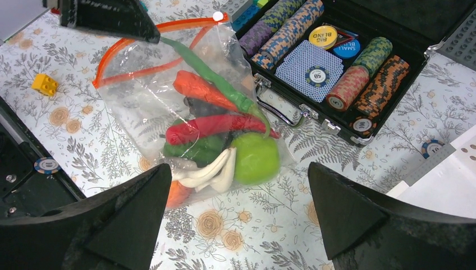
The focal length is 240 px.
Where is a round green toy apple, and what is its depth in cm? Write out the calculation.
Position in the image: (256, 164)
Endpoints: (253, 133), (258, 183)
Span in pixels = sqrt((258 - 253)^2 + (183 - 133)^2) = 50 px
Physical span: about 7.1 cm
Distance = focal length * physical span / span in pixels = 240 * 7.1 / 50 = 34.1 cm
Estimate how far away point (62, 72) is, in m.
0.50
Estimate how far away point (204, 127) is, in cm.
33.9
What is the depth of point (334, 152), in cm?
39.5
